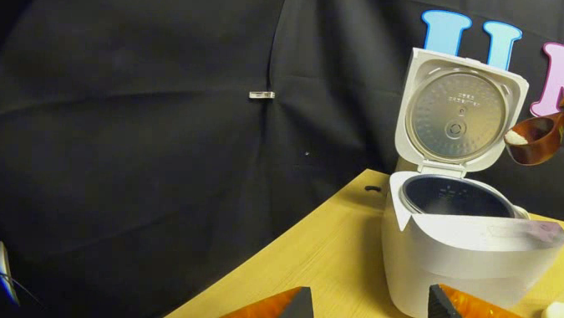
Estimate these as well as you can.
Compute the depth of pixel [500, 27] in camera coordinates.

about 51.7cm

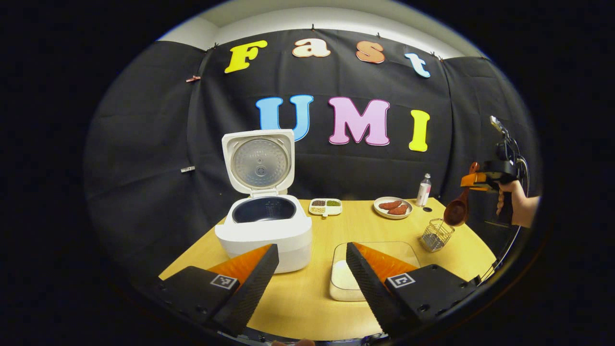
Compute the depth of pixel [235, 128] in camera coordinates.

about 81.2cm

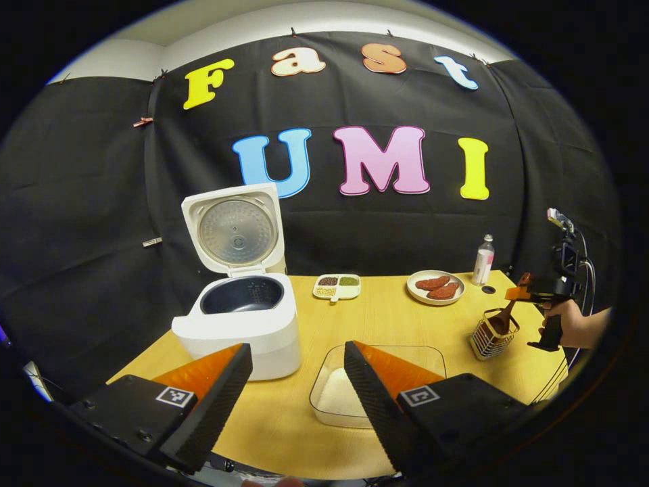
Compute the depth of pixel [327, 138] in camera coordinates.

about 72.2cm

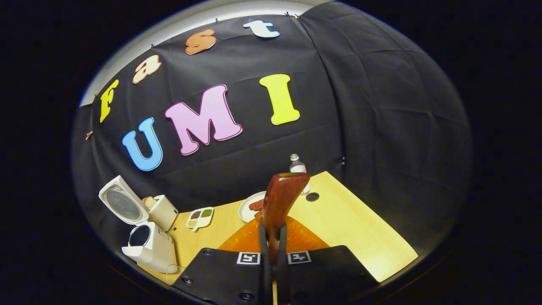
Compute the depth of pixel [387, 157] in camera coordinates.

about 53.5cm

